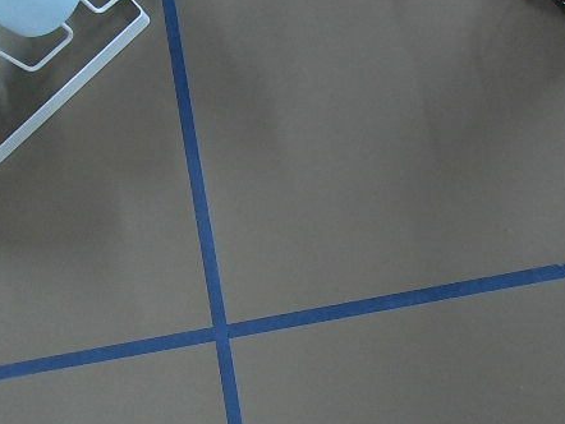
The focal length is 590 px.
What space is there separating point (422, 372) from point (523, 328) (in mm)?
72

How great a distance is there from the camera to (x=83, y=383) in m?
0.425

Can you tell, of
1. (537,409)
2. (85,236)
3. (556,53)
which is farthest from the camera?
(85,236)

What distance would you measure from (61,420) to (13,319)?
0.267 ft

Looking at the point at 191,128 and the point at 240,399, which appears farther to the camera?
the point at 191,128

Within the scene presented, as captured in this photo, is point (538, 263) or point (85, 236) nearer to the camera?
point (538, 263)

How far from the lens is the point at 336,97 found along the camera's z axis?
0.424 m

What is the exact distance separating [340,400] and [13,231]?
10.55 inches

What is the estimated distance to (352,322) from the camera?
0.399m

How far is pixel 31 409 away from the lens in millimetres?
428

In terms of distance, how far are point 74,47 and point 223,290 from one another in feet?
0.710

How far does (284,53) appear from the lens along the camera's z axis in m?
0.436

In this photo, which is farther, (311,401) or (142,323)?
(142,323)

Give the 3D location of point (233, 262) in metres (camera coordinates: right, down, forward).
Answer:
(-0.034, 0.036, 0.419)

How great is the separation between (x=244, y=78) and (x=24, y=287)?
22.1cm

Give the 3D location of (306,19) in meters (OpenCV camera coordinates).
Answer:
(0.017, -0.139, 0.437)

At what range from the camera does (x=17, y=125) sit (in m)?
0.461

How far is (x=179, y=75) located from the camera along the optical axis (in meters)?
0.447

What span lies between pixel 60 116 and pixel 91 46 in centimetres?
5.8

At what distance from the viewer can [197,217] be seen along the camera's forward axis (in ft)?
1.406

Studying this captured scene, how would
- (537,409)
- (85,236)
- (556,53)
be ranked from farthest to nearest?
(85,236), (556,53), (537,409)

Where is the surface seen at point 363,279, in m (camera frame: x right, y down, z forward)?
(0.055, 0.046, 0.402)

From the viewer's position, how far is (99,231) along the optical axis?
17.30 inches
